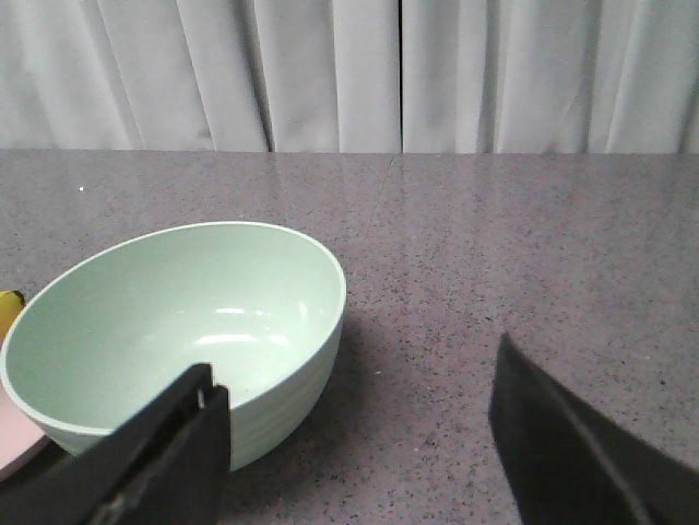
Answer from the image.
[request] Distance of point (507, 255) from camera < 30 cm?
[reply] nope
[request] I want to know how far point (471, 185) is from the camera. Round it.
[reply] Point (471, 185) is at a depth of 65 cm.
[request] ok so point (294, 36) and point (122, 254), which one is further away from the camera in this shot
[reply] Comparing point (294, 36) with point (122, 254), the object at greater depth is point (294, 36).
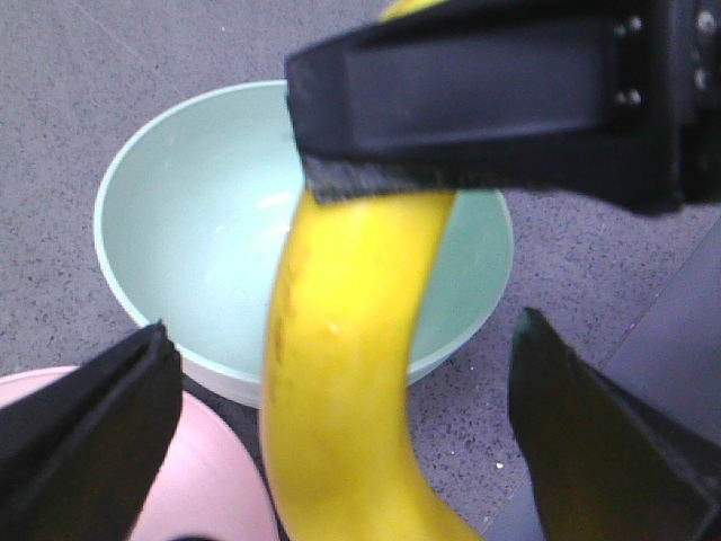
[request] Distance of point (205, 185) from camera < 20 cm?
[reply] nope
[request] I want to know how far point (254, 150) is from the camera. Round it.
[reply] Point (254, 150) is at a depth of 34 cm.
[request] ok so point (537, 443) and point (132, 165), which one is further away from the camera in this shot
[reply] Comparing point (537, 443) with point (132, 165), the object at greater depth is point (132, 165).
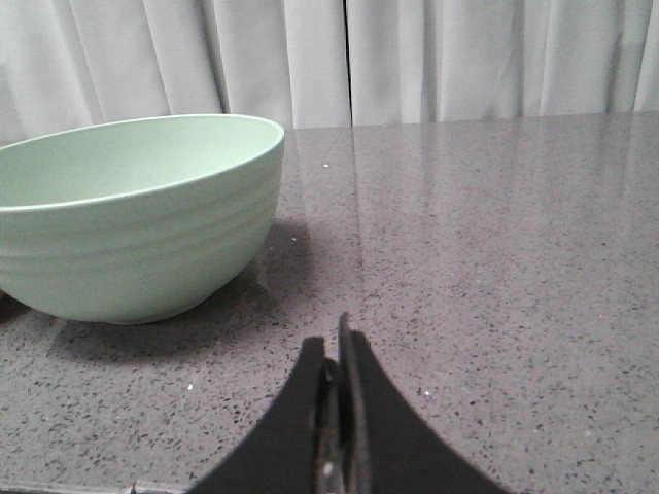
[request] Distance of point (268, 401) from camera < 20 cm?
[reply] nope
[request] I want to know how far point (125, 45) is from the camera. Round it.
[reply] Point (125, 45) is at a depth of 76 cm.
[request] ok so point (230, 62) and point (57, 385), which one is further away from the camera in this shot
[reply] Comparing point (230, 62) with point (57, 385), the object at greater depth is point (230, 62).
